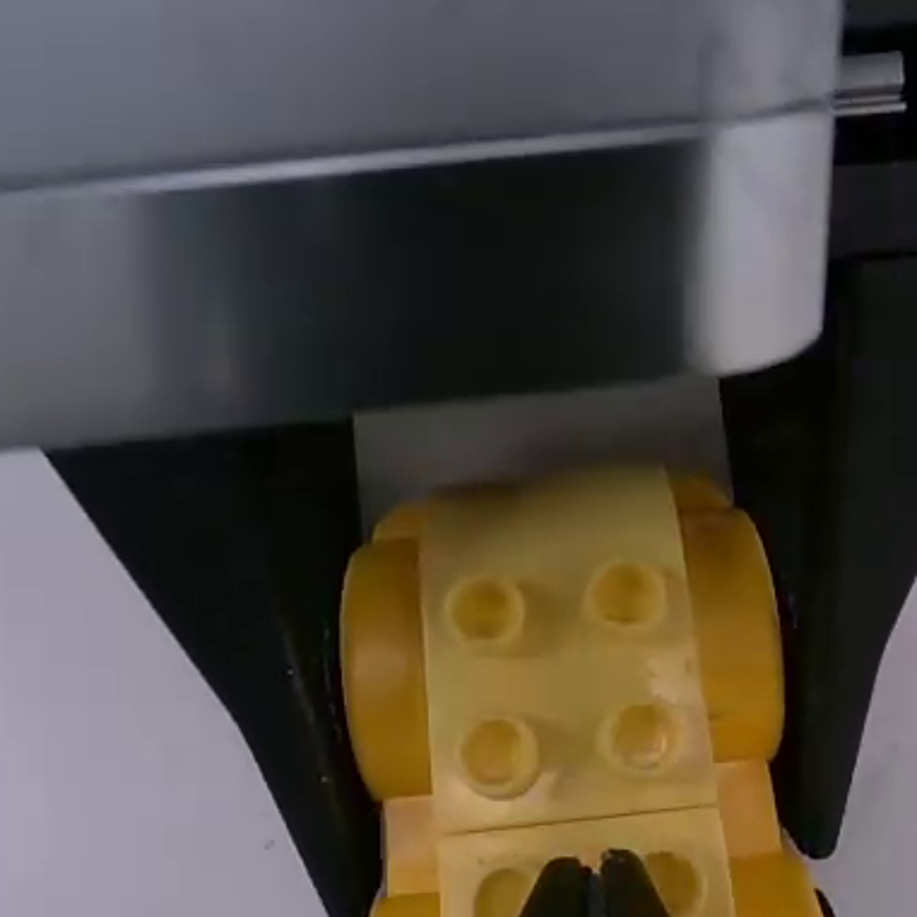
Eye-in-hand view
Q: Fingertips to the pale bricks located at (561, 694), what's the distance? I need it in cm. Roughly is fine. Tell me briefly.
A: It measures 2 cm.
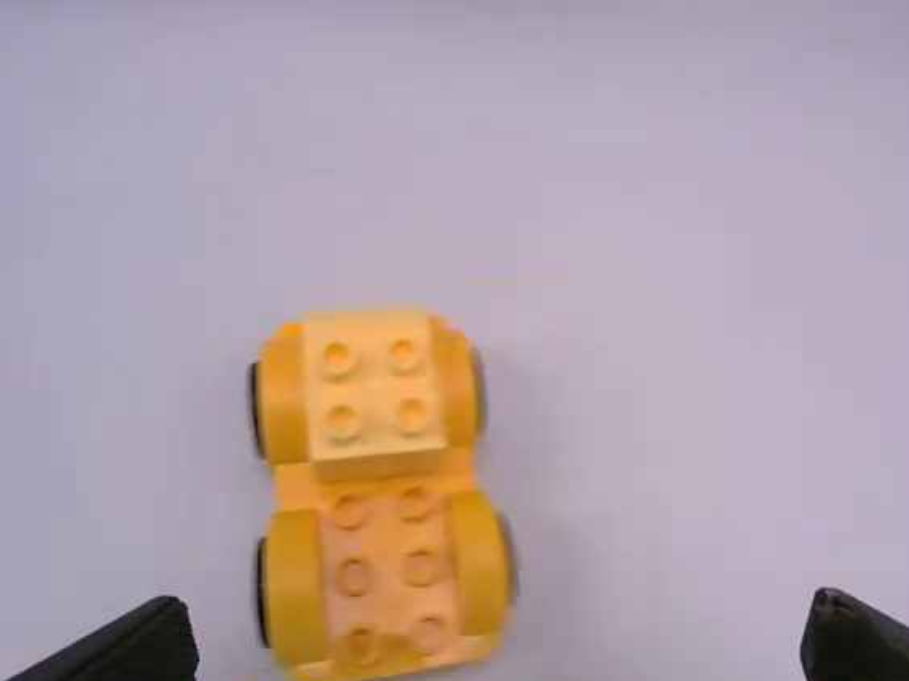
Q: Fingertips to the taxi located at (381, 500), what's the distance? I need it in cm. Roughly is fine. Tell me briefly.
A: It measures 6 cm.
